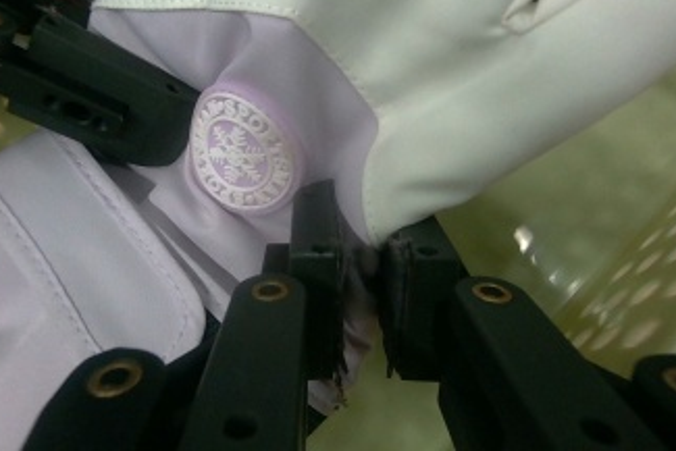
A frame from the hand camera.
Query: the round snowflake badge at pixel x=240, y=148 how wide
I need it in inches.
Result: 1.0 inches
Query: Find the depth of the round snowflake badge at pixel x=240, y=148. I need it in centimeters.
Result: 9.4 centimeters
